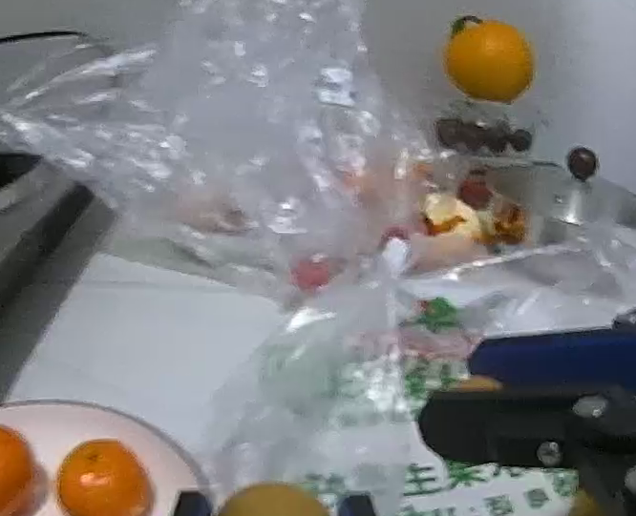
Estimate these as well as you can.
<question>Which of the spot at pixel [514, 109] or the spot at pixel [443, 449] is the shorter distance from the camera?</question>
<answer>The spot at pixel [443, 449], by the look of it.</answer>
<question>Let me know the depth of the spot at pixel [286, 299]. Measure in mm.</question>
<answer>Around 419 mm.</answer>
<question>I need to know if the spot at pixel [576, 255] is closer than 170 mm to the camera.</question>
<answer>No</answer>
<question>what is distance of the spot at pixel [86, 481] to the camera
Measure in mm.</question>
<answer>About 205 mm from the camera.</answer>
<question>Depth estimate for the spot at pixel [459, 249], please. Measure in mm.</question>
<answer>Around 349 mm.</answer>
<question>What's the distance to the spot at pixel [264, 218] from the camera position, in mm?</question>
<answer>Looks like 414 mm.</answer>
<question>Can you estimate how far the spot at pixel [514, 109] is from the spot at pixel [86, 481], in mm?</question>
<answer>I get 574 mm.</answer>
